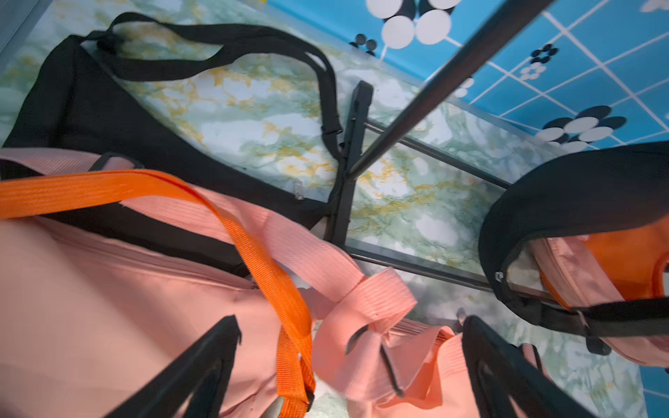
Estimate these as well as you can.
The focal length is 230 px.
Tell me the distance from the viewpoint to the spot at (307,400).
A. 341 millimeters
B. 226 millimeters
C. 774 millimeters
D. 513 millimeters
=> B. 226 millimeters
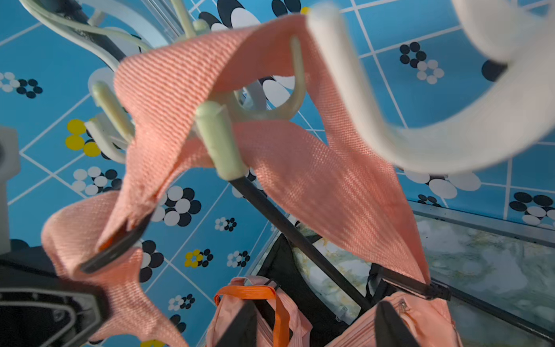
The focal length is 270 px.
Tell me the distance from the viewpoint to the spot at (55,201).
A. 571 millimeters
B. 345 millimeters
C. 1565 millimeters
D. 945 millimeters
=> A. 571 millimeters
